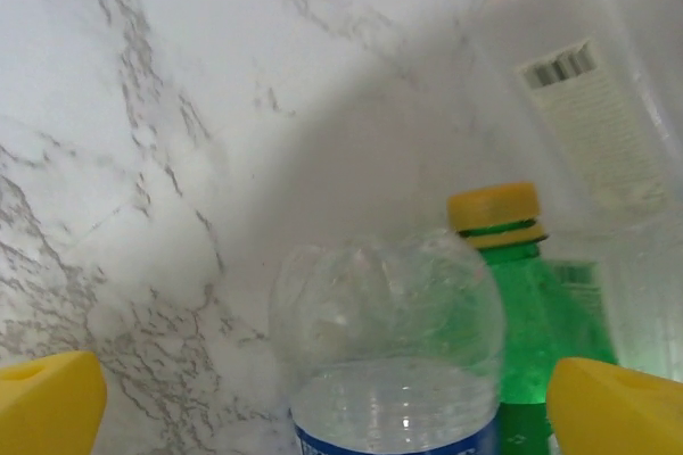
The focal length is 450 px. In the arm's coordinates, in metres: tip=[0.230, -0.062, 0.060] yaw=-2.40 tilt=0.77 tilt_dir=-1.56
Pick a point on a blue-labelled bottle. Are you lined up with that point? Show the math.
Blue-labelled bottle: pixel (393, 420)
Spot straight below the gripper: (237, 337)
Offset right in the picture ≈ 0.019 m
Offset up in the picture ≈ -0.013 m
Picture right, in the arm's axes = (cos(yaw), sin(yaw)) = (cos(-2.40), sin(-2.40)) = (-0.737, -0.675)
Picture up, in the arm's axes = (-sin(yaw), cos(yaw)) = (0.675, -0.737)
Move = offset right * picture right + offset up * picture up = 0.019 * (-0.737, -0.675) + (-0.013) * (0.675, -0.737) = (-0.023, -0.003) m
Goal = tip + move = (0.230, -0.062) + (-0.023, -0.003) = (0.207, -0.065) m
Distance to move = sqrt((-0.023)^2 + (-0.003)^2) = 0.023 m
Lined up (within 0.02 m)? 0.023 >= 0.02, so no
